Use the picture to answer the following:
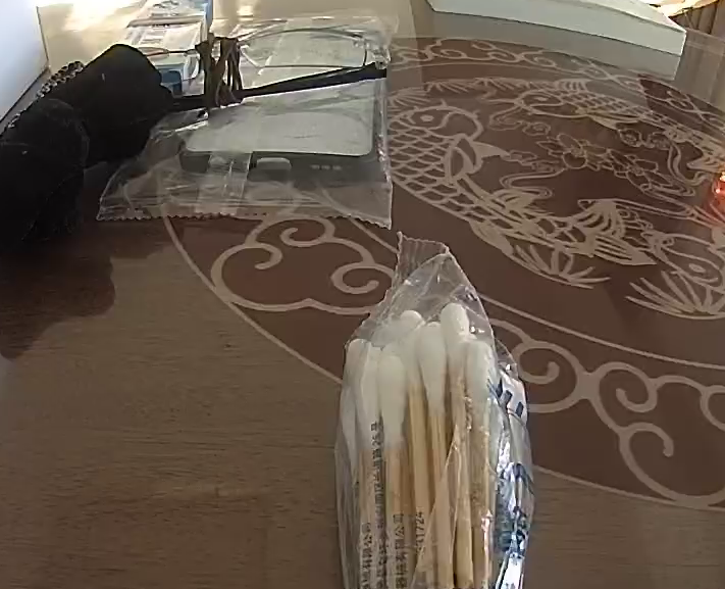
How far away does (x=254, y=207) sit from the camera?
20.3 cm

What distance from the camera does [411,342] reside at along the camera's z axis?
0.367ft

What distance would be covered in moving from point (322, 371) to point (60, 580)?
7.8 cm

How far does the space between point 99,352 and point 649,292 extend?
0.538 feet

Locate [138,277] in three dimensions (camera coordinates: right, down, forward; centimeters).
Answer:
(-6.5, -0.7, 17.6)

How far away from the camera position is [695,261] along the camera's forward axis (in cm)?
20.5

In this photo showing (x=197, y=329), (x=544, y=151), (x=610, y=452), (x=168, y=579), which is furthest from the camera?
(x=544, y=151)

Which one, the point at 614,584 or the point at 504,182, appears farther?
the point at 504,182

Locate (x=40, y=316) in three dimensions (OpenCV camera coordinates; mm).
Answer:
(-91, 3, 163)

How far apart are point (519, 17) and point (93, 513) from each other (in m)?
0.435

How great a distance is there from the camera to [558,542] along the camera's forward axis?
0.119 metres

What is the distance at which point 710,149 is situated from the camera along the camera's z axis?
28.9 cm

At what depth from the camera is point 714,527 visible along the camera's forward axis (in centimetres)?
12.3

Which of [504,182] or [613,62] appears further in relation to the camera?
[613,62]

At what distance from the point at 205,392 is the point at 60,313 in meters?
0.055

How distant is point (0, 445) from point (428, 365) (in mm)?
102

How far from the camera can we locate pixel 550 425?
5.62 inches

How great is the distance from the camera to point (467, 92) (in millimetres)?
297

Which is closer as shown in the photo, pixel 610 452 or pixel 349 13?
pixel 610 452

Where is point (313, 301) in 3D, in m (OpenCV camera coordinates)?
(-0.013, 0.002, 0.170)

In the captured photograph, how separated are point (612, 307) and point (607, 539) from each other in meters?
0.079

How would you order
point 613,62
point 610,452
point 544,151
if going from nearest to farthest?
point 610,452 < point 544,151 < point 613,62

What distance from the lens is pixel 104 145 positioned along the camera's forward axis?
20.2 centimetres
